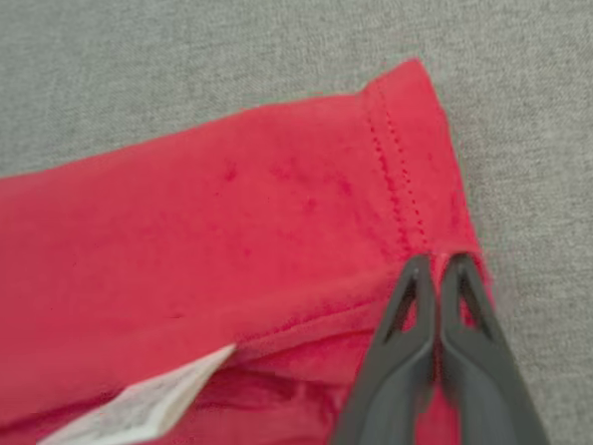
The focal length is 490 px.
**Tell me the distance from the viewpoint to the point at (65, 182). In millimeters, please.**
154

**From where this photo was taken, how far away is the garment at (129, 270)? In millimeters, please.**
138

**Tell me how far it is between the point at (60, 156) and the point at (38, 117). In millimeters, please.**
21

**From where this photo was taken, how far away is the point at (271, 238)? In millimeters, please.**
127

